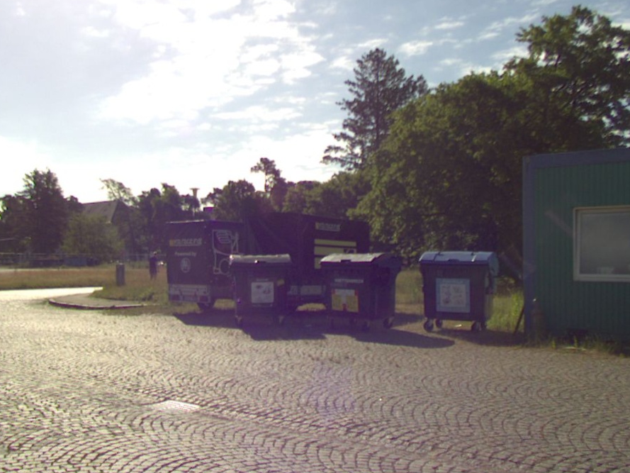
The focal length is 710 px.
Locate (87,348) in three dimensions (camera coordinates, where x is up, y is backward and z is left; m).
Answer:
(-1.89, -11.80, 3.93)

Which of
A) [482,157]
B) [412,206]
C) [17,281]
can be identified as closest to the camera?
[482,157]

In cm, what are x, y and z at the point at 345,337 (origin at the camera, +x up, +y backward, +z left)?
(-183, -1327, -53)

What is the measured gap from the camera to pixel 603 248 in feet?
45.2

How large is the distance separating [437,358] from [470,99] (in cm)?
2620

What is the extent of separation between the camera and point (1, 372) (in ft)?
31.9

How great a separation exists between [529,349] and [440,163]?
21.5 metres

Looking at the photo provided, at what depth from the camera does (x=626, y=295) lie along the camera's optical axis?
11652 millimetres

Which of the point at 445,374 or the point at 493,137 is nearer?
the point at 445,374

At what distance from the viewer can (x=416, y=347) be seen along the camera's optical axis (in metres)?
11.9

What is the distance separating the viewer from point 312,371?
31.5 feet

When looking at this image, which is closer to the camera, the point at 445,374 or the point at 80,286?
the point at 445,374

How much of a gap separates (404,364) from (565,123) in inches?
1254

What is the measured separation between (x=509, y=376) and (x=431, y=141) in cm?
2582

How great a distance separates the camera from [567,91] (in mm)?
34588

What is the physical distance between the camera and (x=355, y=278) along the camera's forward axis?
44.0ft

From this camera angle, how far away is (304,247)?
53.9 feet

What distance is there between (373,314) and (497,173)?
19881 mm

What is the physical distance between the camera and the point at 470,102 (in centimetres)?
3580

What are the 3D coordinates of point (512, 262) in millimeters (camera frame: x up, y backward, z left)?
(-1234, -36498, -9549)

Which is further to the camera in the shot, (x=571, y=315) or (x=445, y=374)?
(x=571, y=315)

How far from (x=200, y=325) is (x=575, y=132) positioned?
25405 mm

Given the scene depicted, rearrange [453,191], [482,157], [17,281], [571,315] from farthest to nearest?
[17,281], [453,191], [482,157], [571,315]
